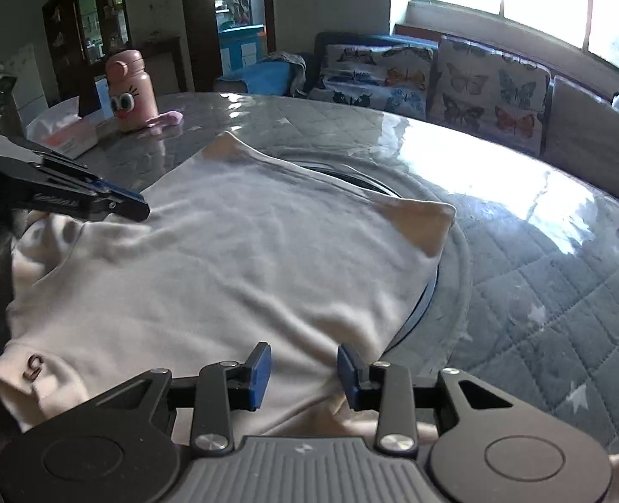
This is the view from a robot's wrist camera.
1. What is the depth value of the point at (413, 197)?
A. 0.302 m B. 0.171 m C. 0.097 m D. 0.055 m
A. 0.302 m
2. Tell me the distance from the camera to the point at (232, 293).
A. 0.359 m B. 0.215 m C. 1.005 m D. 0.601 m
B. 0.215 m
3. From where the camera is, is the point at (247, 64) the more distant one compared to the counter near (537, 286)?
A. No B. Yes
B. Yes
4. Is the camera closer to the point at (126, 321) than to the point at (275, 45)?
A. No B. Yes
B. Yes
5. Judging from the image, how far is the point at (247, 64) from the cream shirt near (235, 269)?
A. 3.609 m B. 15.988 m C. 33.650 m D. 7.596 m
A. 3.609 m
